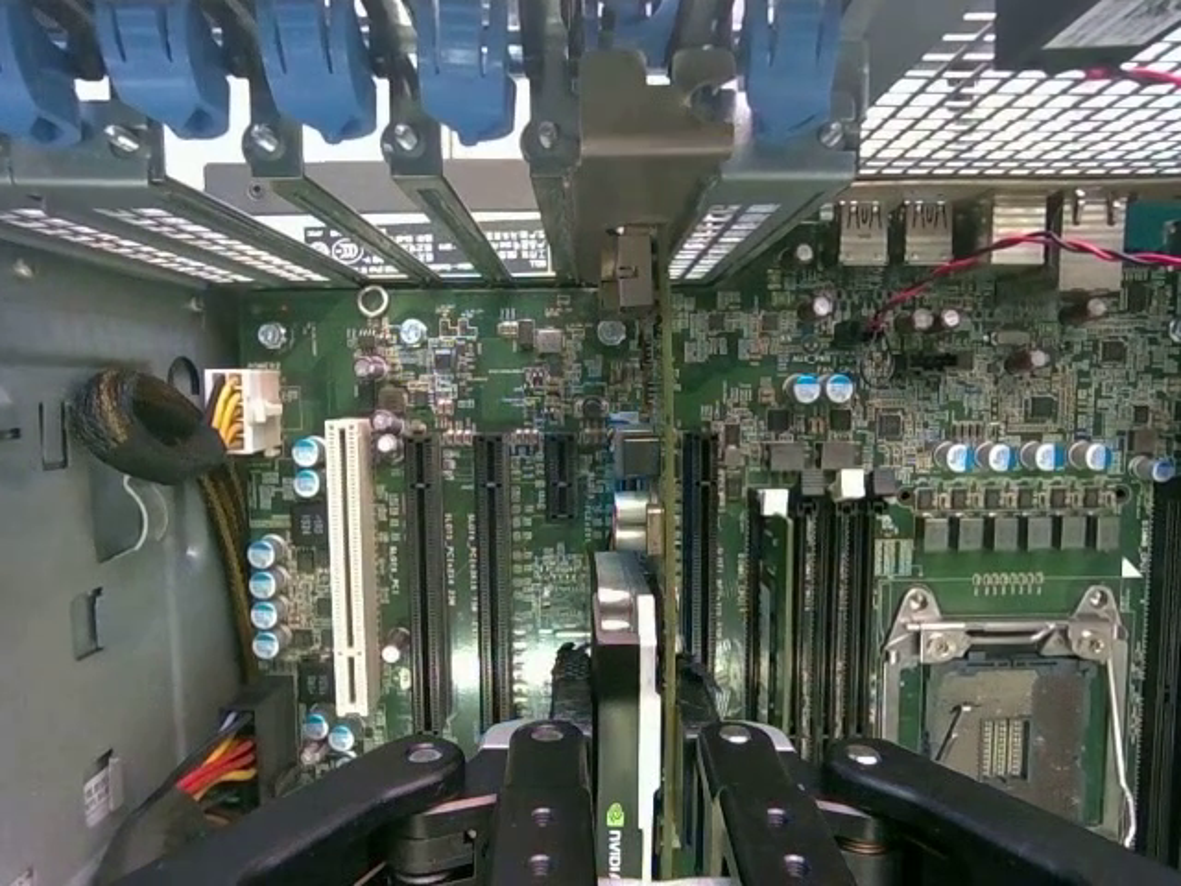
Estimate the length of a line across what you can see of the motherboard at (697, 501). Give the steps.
Real size ≈ 27.7 cm
Edge pixels: (243, 460), (1151, 543)
Apparent size = √((1151 - 243)² + (543 - 460)²) = 912 px
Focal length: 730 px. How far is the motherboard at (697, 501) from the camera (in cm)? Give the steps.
Distance = focal length × real size / apparent size = 730 × 27.7 / 912 = 22.2 cm
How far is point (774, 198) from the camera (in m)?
0.12
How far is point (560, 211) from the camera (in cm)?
12.9
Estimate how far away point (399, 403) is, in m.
0.21
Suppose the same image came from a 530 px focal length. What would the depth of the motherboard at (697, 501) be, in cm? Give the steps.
Distance = focal length × real size / apparent size = 530 × 27.7 / 912 = 16.1 cm
